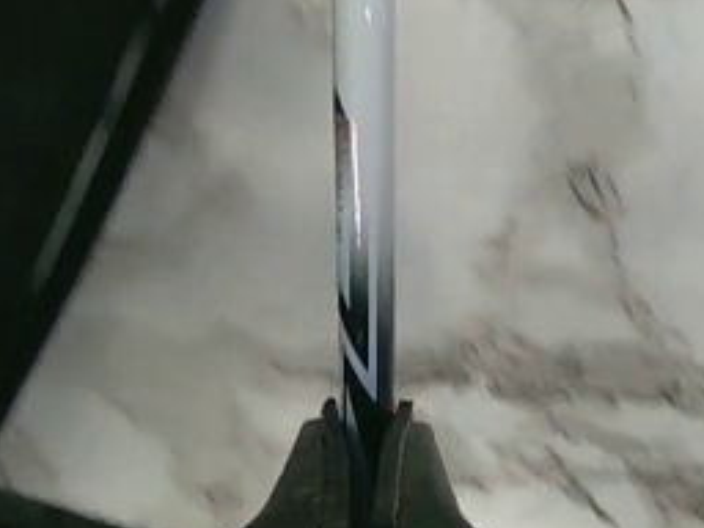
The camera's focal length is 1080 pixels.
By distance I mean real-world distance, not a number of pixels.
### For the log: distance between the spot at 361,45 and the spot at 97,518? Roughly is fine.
approximately 19 centimeters

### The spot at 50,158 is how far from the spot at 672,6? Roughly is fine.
approximately 12 centimeters

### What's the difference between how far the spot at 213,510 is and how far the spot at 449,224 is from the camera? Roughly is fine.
approximately 5 centimeters

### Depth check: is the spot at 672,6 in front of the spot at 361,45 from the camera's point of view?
no

